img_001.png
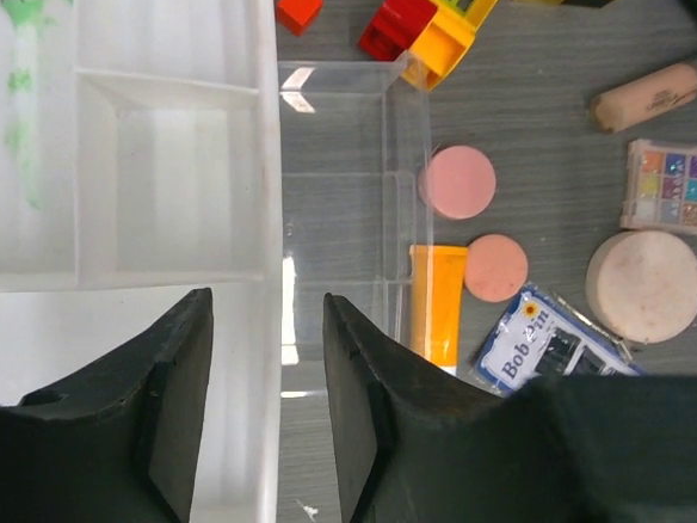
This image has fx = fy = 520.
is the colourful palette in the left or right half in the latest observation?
Right.
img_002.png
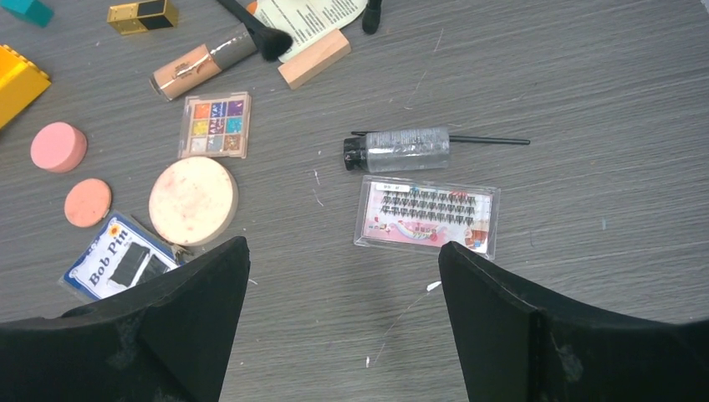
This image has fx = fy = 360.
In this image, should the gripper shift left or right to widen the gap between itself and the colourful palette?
Right.
